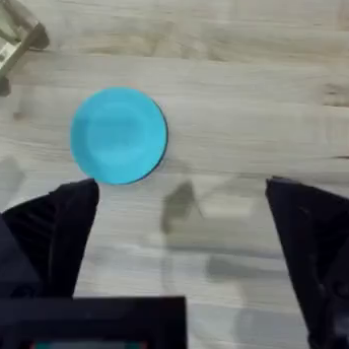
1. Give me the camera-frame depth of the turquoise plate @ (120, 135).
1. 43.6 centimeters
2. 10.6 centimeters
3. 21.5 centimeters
1.
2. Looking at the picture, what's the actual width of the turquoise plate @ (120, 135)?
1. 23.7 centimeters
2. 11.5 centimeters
2.
